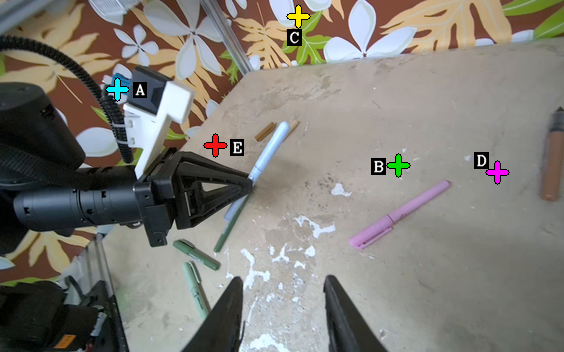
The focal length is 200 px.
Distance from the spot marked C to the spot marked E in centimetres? 39.7 cm
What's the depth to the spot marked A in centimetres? 17.1 cm
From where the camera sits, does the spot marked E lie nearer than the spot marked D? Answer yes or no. no
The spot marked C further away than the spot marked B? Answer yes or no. yes
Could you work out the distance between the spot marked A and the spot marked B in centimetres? 33.7 cm
